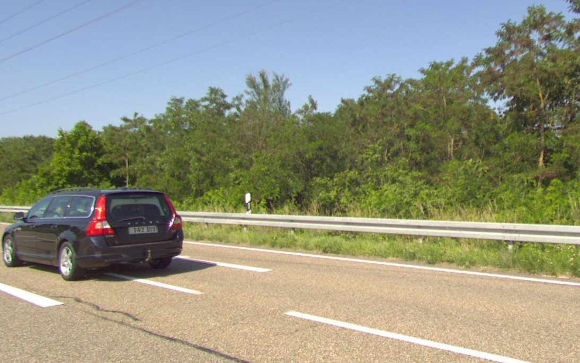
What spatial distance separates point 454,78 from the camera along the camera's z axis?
21232mm

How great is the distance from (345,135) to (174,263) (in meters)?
18.7

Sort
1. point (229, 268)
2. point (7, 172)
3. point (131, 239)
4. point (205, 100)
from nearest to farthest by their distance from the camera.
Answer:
1. point (131, 239)
2. point (229, 268)
3. point (205, 100)
4. point (7, 172)

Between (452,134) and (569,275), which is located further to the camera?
(452,134)

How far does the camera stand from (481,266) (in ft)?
29.5

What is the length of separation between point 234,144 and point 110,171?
11647 mm

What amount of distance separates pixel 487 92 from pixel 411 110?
2.95 metres

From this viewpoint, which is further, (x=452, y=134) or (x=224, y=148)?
(x=224, y=148)

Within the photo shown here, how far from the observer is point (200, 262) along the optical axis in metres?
8.26

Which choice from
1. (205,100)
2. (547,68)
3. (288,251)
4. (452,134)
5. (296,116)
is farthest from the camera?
(205,100)

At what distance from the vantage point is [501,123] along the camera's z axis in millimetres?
22473

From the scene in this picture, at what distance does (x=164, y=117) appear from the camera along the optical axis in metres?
36.7

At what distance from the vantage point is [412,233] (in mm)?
10691

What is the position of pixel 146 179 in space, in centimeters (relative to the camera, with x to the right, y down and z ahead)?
(-901, -11, 3520)

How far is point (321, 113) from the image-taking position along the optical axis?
2825 cm

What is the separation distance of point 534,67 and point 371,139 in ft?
23.6

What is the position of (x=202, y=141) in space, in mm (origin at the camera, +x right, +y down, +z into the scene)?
(-5242, -2326, 33058)

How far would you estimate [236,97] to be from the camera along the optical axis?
114 feet

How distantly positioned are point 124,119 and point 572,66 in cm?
3095

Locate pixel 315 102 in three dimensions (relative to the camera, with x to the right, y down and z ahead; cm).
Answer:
(159, -455, 3127)

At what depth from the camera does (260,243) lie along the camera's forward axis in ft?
44.9

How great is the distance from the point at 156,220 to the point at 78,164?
1380 inches

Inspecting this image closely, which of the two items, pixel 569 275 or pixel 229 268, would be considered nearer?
pixel 569 275
